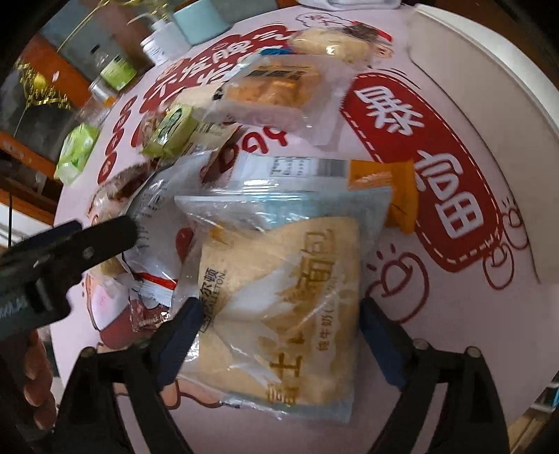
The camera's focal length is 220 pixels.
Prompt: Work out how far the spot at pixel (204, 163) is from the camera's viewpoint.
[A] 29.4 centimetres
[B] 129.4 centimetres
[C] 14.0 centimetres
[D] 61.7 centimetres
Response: [C]

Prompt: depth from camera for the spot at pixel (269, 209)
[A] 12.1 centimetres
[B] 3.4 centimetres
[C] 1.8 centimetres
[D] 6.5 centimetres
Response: [A]

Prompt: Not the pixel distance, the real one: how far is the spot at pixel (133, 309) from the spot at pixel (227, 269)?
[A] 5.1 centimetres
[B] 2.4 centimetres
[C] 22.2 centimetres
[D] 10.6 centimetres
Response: [D]

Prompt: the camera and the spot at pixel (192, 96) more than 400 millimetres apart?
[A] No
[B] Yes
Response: [A]

